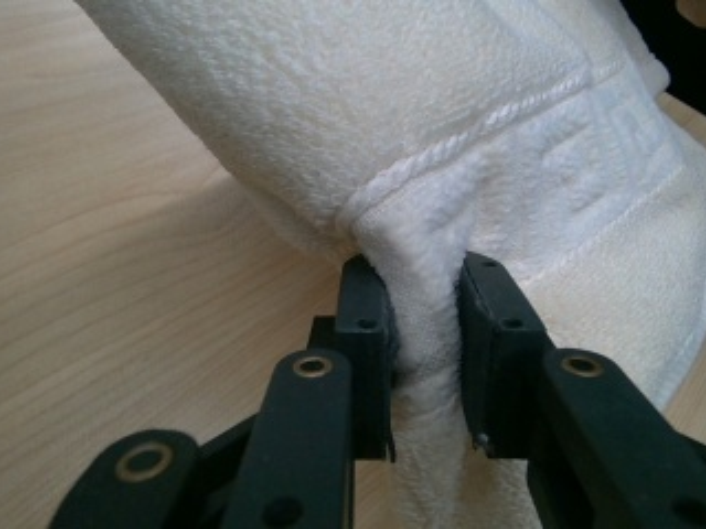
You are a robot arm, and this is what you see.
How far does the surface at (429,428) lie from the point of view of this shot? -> about 9.1cm
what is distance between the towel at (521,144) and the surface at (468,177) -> about 2.5cm
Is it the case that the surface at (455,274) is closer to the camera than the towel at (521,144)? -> yes
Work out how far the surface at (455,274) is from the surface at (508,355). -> about 2.5cm
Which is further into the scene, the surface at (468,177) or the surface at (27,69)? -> the surface at (27,69)
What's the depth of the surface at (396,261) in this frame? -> about 9.3cm
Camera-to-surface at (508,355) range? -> about 7.5cm
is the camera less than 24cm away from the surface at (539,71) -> yes
